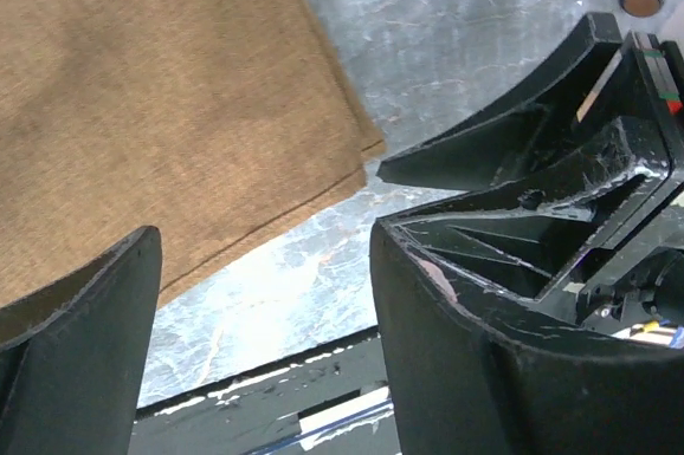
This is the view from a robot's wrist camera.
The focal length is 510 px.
So is the cloth located at [32, 64] left of the fingers, or right of them? -> Left.
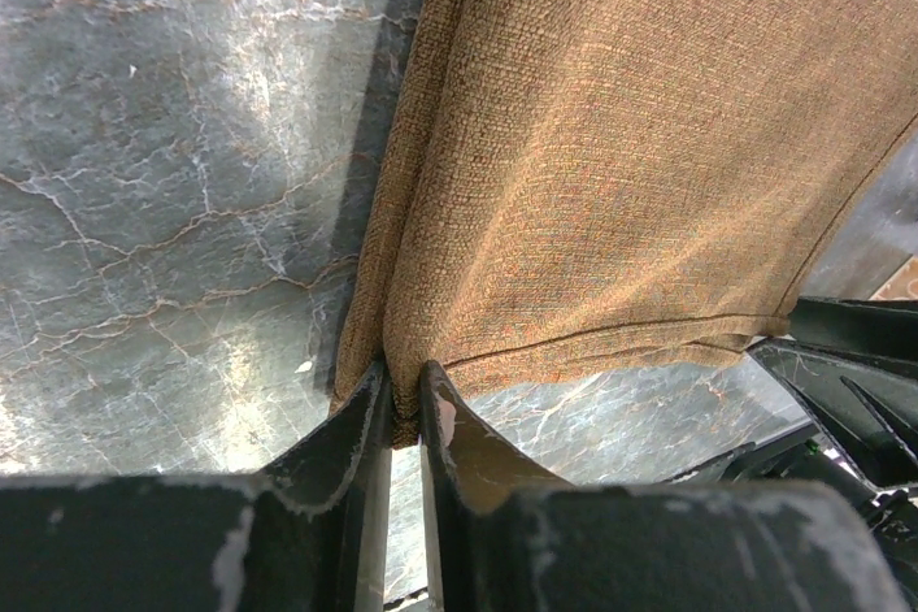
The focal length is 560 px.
So is the napkin located at [620, 183] left of the fingers, or right of them? -> Right.
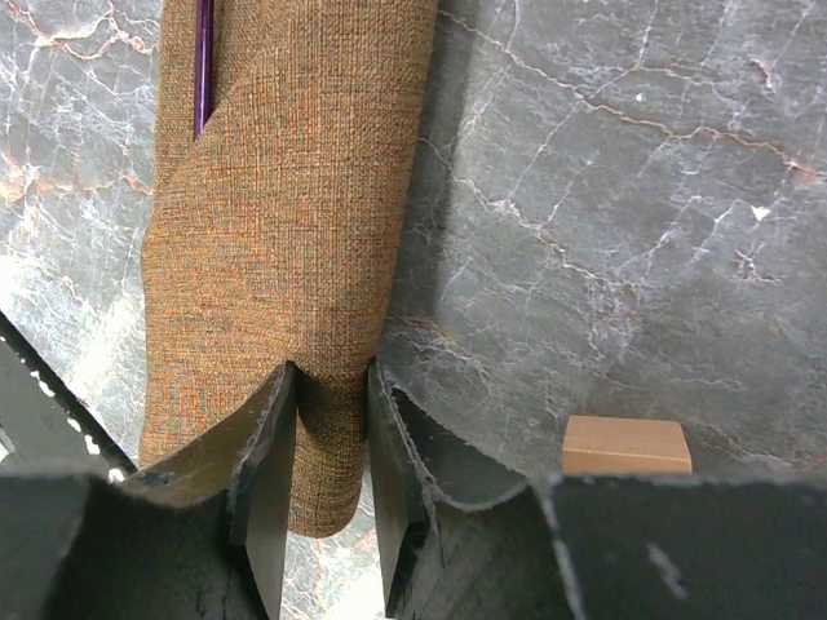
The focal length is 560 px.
So is the small wooden block located at [626, 444] left of the fingers, or right of them? -> Right.
